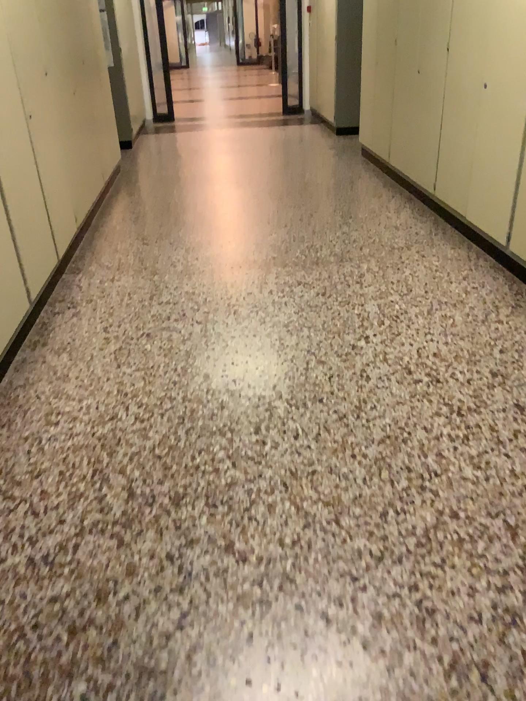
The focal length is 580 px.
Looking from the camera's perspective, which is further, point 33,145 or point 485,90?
point 485,90

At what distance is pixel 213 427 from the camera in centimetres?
223

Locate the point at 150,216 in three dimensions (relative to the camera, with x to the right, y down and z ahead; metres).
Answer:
(-0.90, -1.02, 4.72)

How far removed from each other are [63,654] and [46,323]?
1.97m

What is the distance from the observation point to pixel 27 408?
2.40m

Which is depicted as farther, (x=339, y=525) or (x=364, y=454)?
(x=364, y=454)

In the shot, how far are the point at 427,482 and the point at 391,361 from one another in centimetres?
78

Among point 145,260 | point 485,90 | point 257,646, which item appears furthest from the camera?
point 145,260

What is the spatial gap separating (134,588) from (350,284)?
7.27 feet

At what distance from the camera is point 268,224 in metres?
4.42

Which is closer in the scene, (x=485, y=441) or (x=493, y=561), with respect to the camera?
(x=493, y=561)

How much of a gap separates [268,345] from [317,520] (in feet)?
3.71

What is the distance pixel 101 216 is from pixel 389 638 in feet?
13.5

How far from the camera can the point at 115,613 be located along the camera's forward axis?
1538 mm

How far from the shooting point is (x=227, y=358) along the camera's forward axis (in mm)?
2684

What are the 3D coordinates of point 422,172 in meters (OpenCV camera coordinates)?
(1.23, -1.31, 4.49)

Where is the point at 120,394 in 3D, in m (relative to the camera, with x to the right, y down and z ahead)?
(-0.60, 0.22, 2.46)

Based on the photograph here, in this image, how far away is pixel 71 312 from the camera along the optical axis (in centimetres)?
320

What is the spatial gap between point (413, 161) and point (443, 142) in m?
0.61

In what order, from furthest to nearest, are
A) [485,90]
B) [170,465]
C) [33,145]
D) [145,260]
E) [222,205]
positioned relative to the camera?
[222,205]
[145,260]
[485,90]
[33,145]
[170,465]

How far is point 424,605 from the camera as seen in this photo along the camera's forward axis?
60.2 inches

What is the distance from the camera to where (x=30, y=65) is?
10.6ft

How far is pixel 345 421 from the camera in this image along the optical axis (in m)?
2.24
